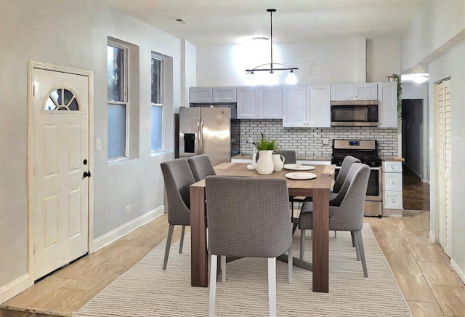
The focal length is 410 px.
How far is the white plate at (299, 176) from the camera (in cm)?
370.1
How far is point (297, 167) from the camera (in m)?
4.342
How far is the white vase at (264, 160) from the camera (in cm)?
389.5
